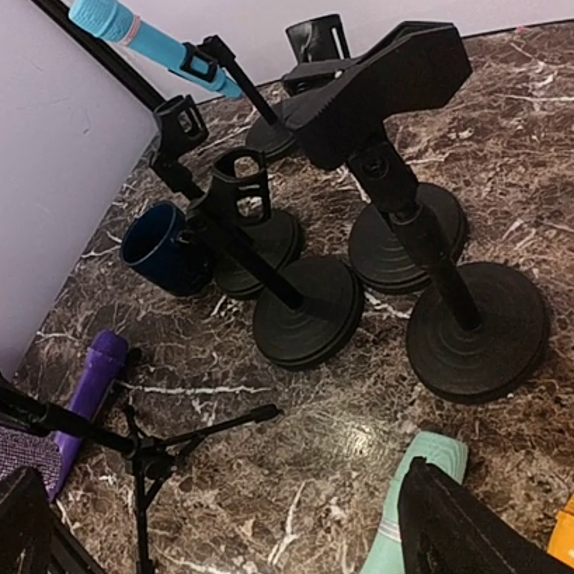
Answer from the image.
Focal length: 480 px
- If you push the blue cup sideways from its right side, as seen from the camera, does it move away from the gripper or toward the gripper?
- away from the gripper
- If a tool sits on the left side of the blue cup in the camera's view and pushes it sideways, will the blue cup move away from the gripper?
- no
